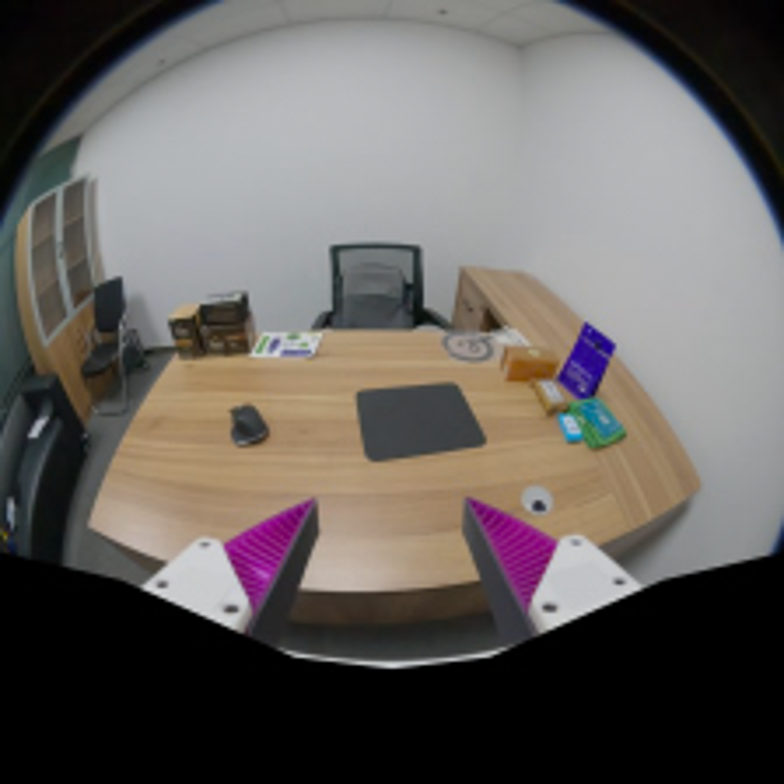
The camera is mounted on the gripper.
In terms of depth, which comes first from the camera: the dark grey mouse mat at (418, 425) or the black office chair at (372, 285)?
The dark grey mouse mat.

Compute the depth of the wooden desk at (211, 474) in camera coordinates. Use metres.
0.508 metres.

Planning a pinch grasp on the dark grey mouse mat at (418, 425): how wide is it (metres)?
0.245 metres.

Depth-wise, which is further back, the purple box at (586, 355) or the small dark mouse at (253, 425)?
The purple box.

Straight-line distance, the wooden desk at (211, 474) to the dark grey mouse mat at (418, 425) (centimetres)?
44.2 centimetres.

